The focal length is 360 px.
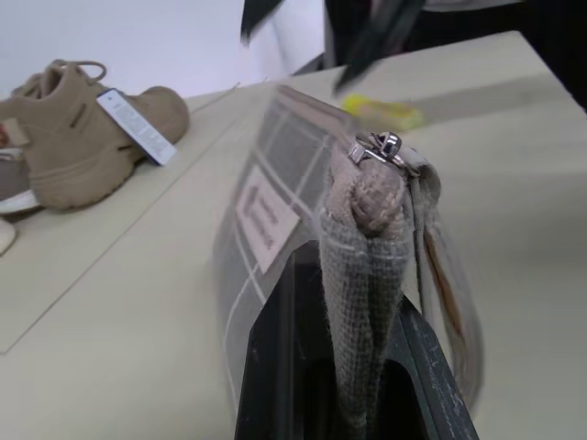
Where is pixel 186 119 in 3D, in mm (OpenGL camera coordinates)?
(-156, 150, -540)

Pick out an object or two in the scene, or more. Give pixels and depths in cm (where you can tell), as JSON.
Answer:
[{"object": "white label", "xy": [266, 214], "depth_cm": 15.1}, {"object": "grey fabric", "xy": [362, 302]}]

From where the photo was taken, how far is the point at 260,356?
61 mm

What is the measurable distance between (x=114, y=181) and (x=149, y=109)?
0.412ft

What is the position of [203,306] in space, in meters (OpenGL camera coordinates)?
(-0.053, -0.052, -0.219)

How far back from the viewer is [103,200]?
1.348 ft

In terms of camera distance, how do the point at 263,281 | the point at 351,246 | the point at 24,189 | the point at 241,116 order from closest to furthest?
the point at 351,246 < the point at 263,281 < the point at 24,189 < the point at 241,116

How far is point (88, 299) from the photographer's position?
268 mm

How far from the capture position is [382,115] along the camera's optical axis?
379 millimetres

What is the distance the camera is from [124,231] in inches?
13.30

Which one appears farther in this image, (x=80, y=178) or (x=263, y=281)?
(x=80, y=178)

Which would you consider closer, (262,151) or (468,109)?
(262,151)

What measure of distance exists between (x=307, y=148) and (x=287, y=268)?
7.0 centimetres

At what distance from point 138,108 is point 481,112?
39.9 centimetres

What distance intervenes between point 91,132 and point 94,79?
0.264ft

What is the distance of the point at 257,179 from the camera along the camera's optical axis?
0.552ft

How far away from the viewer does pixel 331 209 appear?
6.1 centimetres

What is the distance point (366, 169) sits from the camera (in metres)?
0.067
